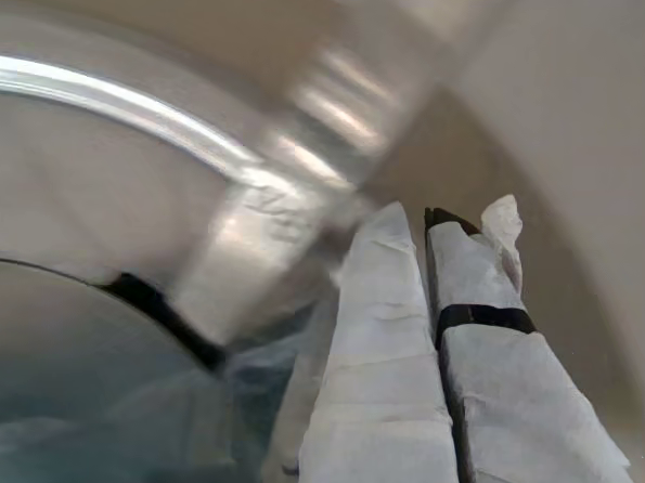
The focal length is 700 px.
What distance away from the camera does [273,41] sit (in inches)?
6.48

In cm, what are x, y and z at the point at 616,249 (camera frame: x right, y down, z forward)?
(7.4, 0.2, 17.1)

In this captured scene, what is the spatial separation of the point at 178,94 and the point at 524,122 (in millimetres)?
85

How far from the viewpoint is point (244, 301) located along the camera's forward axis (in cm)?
15.5

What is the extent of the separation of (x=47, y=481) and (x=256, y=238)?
0.066 metres

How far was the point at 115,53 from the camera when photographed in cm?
15.8

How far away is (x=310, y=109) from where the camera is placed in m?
0.162

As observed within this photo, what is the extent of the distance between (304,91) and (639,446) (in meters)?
0.115

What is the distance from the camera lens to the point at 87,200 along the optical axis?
6.19 inches

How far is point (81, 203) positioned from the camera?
6.18 inches

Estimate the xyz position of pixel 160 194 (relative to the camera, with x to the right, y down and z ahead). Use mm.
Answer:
(-36, -10, 158)

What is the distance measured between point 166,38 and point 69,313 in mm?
64

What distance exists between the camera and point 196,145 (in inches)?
6.21

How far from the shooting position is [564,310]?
0.165m

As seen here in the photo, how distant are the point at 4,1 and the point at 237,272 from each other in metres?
0.077

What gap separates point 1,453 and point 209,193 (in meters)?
0.069

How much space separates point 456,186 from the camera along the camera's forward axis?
0.550ft

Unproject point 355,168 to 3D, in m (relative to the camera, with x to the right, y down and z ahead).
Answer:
(0.008, -0.017, 0.161)
